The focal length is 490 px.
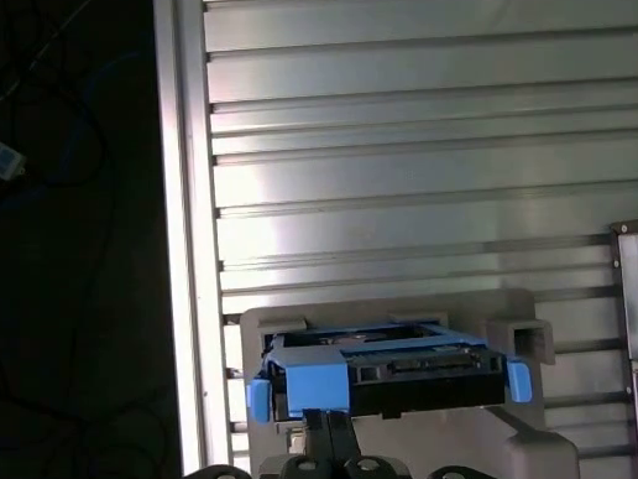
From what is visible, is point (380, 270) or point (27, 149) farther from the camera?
point (27, 149)

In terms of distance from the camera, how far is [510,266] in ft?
1.235

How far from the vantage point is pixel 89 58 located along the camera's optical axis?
3.950 ft

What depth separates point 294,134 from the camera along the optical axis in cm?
37.3

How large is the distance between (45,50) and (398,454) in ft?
4.233

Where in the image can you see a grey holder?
[495, 443]

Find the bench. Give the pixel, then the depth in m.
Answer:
(396, 128), 0.378 m

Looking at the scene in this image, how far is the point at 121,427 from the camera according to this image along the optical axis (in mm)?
1158

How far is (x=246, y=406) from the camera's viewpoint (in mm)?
354

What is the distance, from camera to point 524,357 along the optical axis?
353 millimetres

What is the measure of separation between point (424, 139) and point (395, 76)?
5.4 cm

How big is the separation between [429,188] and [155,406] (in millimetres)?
1026

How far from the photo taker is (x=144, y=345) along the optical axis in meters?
1.170

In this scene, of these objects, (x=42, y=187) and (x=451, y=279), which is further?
(x=42, y=187)

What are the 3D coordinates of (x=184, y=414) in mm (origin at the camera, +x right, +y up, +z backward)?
(-100, -130, -357)

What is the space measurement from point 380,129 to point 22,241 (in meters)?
1.106

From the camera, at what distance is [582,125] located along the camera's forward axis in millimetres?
386

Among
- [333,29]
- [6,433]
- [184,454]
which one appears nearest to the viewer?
[184,454]

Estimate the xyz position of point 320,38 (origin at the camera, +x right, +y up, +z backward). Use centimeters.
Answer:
(0.1, 15.4, -37.8)
